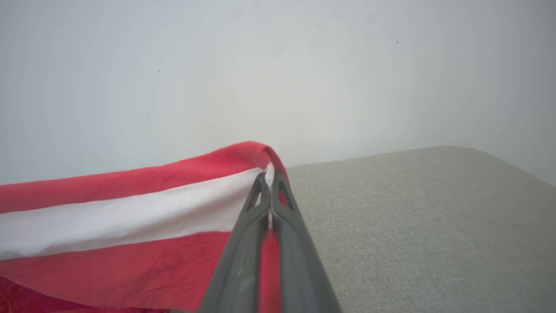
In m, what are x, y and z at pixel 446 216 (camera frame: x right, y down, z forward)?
(0.200, 0.053, 0.250)

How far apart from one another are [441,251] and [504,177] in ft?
0.68

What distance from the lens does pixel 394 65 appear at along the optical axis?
51.5 centimetres

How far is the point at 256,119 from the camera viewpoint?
1.932 feet

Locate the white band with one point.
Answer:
[269,171]

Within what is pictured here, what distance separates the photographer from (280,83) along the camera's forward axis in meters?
0.55

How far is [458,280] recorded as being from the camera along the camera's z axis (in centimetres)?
18.3

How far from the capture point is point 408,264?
0.672ft

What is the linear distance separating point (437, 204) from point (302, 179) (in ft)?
0.67

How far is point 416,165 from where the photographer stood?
37.1cm

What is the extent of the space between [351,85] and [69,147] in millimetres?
875

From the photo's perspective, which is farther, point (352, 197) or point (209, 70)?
point (209, 70)

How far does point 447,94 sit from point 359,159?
33.1 cm

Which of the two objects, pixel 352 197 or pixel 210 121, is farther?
pixel 210 121

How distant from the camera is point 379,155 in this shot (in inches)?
17.86

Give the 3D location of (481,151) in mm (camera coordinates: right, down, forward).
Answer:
(396, -41, 403)

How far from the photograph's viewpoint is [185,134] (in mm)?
617
